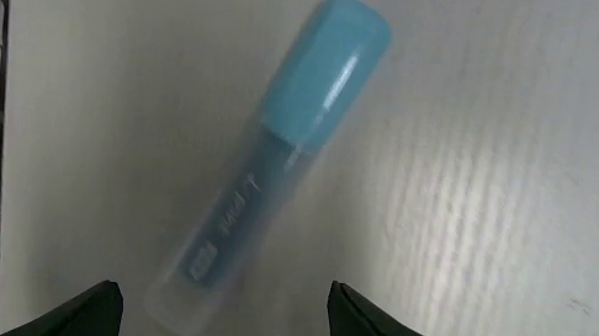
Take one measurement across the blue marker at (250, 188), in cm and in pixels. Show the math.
Actual span ≈ 12.1 cm
Edge pixels: (166, 324), (365, 6)
Apparent span = sqrt((365 - 166)^2 + (324 - 6)^2) = 375 px
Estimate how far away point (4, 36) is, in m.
0.168
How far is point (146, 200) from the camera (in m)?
0.168
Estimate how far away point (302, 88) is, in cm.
14.2
